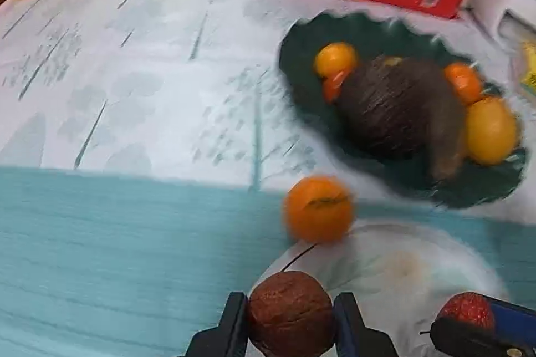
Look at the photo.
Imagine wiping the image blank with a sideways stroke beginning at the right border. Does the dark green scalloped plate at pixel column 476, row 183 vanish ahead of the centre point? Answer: yes
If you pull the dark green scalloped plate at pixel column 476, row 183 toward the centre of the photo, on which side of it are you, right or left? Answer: left
